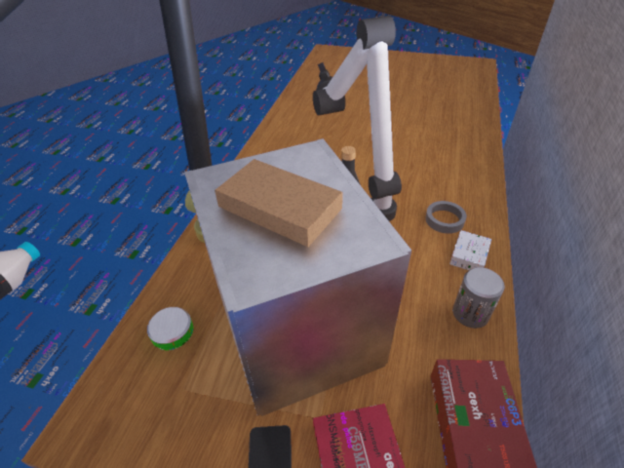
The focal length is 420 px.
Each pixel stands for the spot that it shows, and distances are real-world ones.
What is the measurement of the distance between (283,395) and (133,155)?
86.21 inches

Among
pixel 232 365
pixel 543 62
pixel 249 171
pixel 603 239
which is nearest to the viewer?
pixel 249 171

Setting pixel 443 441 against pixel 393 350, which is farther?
pixel 393 350

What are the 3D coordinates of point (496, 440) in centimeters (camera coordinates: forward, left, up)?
(63.2, -28.1, -31.3)

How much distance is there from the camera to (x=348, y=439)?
2.227ft

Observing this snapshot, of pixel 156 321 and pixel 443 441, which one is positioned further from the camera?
pixel 156 321

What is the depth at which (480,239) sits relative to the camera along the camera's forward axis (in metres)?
0.981

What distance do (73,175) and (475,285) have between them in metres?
2.327

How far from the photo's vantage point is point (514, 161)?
5.828 feet

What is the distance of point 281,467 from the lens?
2.177ft

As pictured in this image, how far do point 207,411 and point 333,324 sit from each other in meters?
0.309

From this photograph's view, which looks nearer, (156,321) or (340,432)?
(340,432)

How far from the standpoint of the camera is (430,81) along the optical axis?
1.642m

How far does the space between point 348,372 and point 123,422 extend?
404mm

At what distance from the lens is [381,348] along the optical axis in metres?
0.732

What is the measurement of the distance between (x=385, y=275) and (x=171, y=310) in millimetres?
485

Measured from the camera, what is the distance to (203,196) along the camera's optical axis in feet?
2.186

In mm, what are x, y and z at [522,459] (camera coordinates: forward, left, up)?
(613, -309, -332)

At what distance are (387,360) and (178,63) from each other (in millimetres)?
672

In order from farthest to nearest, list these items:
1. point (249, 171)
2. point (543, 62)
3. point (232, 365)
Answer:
point (543, 62), point (232, 365), point (249, 171)

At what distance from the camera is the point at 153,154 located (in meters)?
2.496

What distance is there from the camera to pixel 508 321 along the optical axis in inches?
33.67

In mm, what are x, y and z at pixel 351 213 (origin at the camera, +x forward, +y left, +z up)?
(630, -60, 32)
